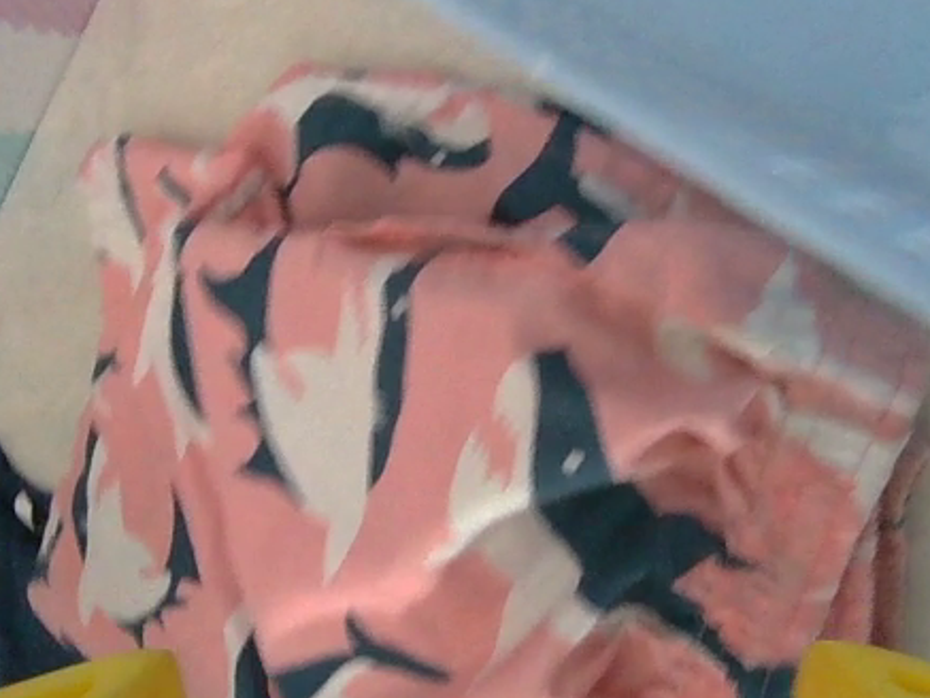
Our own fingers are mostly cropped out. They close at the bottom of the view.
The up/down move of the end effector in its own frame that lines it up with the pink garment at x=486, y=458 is 1.4 inches down.
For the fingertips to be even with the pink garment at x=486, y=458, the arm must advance 4.2 inches.
